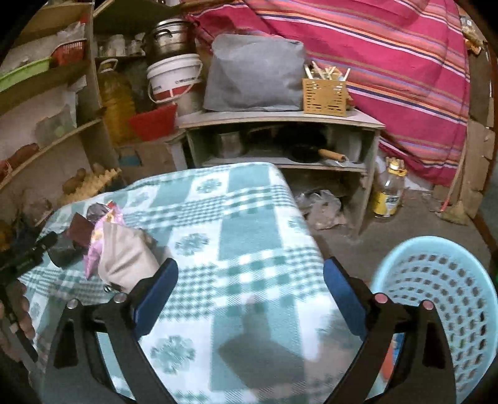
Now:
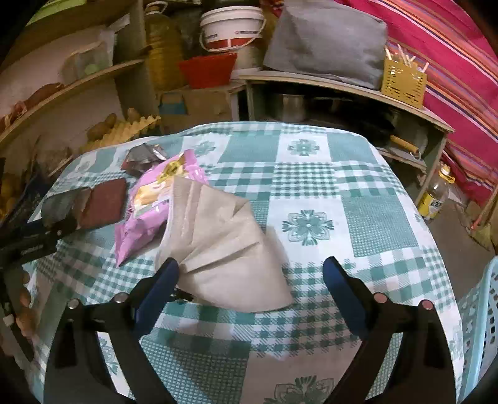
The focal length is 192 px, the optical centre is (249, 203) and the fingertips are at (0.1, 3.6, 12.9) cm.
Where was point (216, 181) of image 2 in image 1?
[145, 222]
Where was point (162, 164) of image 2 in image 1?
[106, 215]
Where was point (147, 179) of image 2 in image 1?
[98, 225]
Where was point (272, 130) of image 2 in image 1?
[188, 176]
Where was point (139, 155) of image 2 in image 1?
[96, 210]
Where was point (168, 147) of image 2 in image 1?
[118, 200]
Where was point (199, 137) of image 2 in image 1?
[139, 190]
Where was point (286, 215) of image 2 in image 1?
[180, 238]
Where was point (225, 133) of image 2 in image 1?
[155, 184]
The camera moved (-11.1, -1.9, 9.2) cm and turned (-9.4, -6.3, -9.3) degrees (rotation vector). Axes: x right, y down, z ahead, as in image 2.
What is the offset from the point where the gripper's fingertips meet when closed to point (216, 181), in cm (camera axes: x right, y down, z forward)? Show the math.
In image 1: (145, 222)
Lens distortion: too large to triangulate
Estimated depth ≈ 23.1 cm
Right of the camera = (x - centre x) × depth / focal length = (216 - 249) × 23.1 / 192 = -4.0 cm
Down from the camera = (y - centre y) × depth / focal length = (181 - 203) × 23.1 / 192 = -2.6 cm
Offset = (right, down, depth) - fingertips = (-4.0, -2.6, 23.1) - (0.1, 3.6, 12.9) = (-4.1, -6.2, 10.2) cm
Between the fingers? no
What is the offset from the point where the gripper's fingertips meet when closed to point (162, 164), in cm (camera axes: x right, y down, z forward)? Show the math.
In image 1: (106, 215)
Lens distortion: too large to triangulate
Estimated depth ≈ 16.9 cm
Right of the camera ≈ -8.4 cm
Down from the camera ≈ -3.8 cm
Offset = (right, down, depth) - fingertips = (-8.4, -3.8, 16.9) - (0.1, 3.6, 12.9) = (-8.5, -7.4, 4.0) cm
Between the fingers? no
